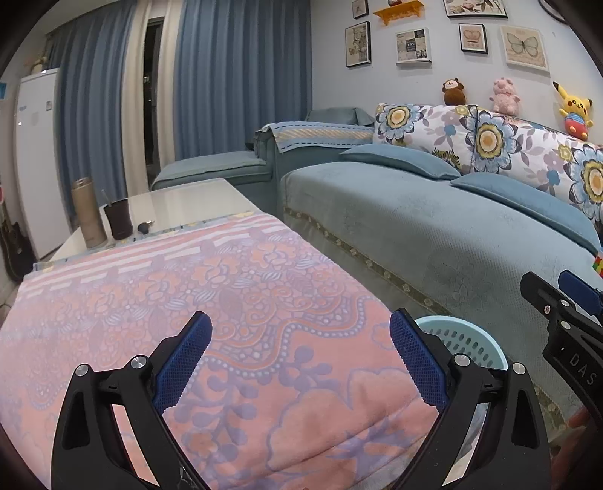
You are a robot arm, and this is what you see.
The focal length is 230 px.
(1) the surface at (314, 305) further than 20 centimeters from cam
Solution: Yes
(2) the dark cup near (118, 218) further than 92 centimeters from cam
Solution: No
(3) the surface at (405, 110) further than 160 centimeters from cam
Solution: No
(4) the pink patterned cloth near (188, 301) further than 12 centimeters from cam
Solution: Yes
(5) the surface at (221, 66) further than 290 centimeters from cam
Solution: No
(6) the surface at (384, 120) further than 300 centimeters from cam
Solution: No
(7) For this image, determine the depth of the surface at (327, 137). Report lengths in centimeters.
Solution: 119.6
